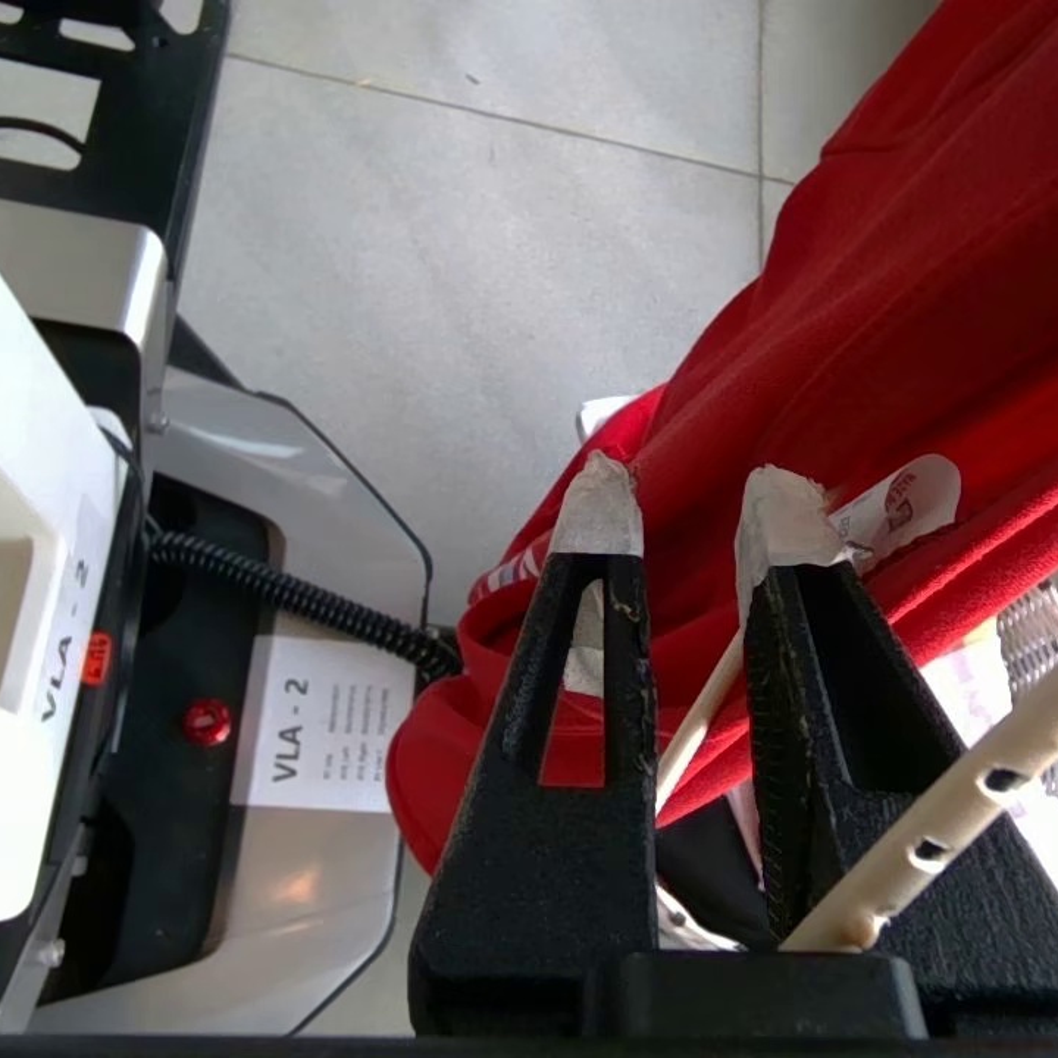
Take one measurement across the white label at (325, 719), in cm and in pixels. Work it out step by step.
Real size ≈ 10.2 cm
Edges: (313, 809), (337, 640)
Size in the image = √((337 − 313)² + (809 − 640)²) = 171 px
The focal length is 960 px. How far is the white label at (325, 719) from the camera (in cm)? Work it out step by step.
Distance from the camera = focal length × real size / size in the image = 960 × 10.2 / 171 = 57.3 cm
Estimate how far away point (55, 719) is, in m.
0.355
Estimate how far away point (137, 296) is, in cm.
40.9
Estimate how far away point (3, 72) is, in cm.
45.3
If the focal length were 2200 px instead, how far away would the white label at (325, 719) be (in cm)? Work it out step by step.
Distance from the camera = focal length × real size / size in the image = 2200 × 10.2 / 171 = 131.2 cm
